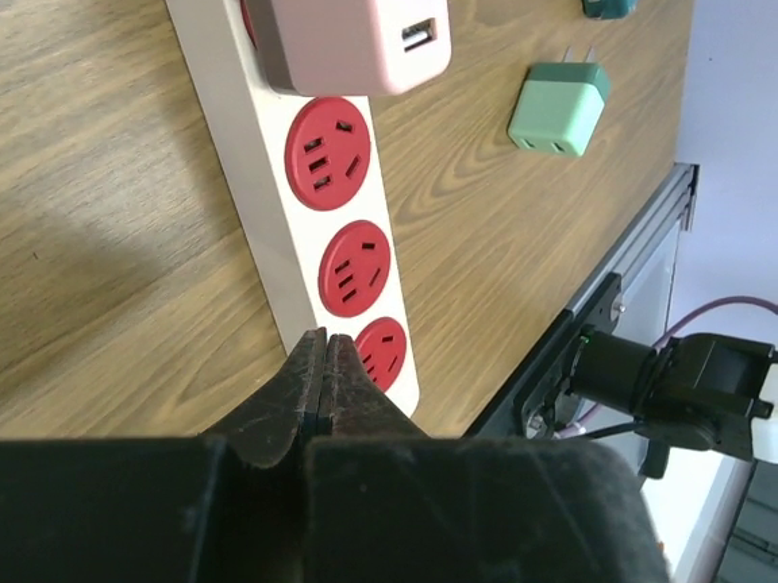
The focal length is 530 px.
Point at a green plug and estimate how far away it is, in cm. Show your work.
Location: (563, 97)
Edge pixels: (522, 93), (597, 119)
Apparent span = √((597 - 522)² + (119 - 93)²) = 79 px
Real span ≈ 4.3 cm
Distance from the camera = focal length · real span / apparent span = 530 · 4.3 / 79 = 28.8 cm
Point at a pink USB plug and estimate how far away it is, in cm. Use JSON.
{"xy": [347, 23], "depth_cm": 11.2}
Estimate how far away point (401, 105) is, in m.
0.23
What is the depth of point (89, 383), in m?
0.16
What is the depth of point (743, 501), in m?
2.14
